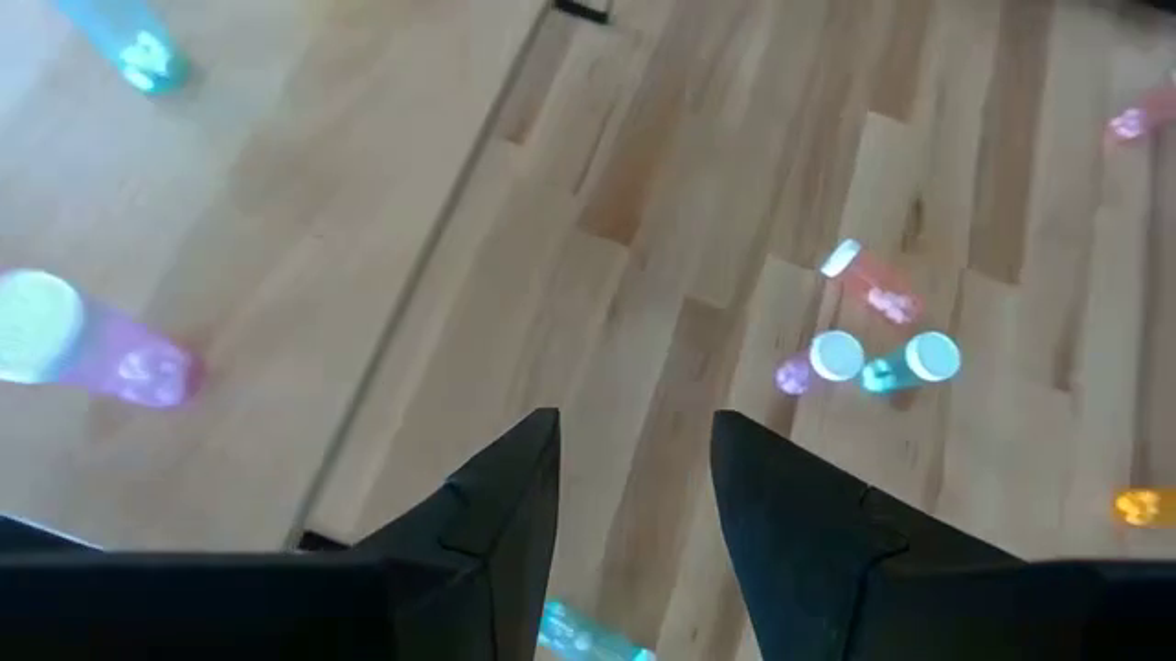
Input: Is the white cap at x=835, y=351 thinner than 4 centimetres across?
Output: yes
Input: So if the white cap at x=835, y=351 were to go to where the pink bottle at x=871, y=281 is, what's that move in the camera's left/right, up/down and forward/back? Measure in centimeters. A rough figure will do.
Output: right: 6 centimetres / up: 4 centimetres / forward: 8 centimetres
